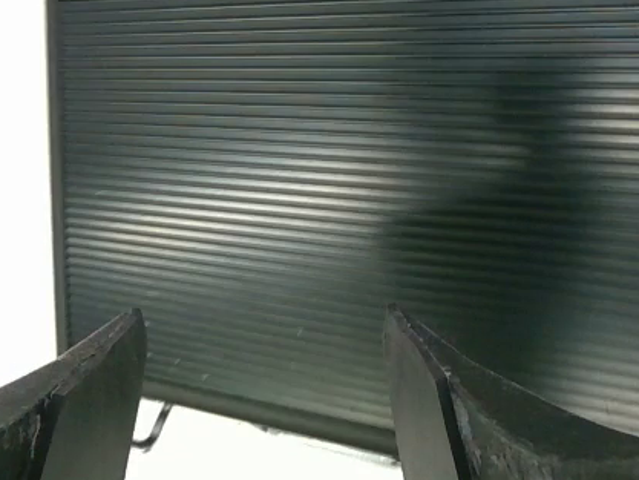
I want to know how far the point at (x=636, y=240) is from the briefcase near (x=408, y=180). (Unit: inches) Close to 3.3 in.
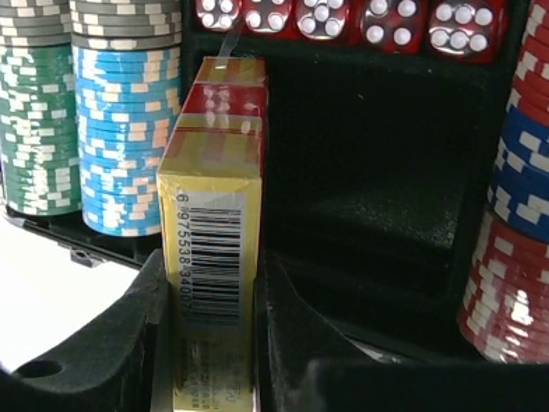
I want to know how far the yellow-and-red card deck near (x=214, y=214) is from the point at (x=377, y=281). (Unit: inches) Close to 3.6 in.
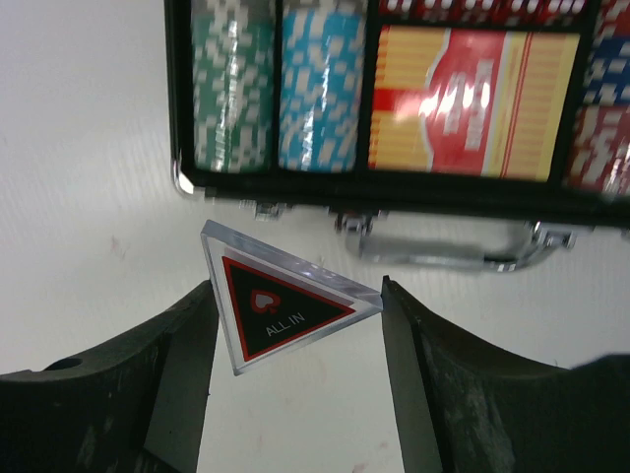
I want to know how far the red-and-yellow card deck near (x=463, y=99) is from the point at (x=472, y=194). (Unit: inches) Close to 1.8 in.
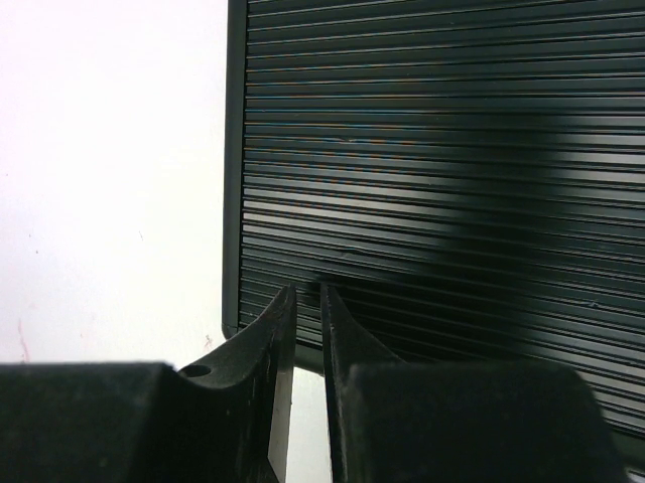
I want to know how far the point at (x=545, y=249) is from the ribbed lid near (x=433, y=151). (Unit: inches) Close to 1.9 in.
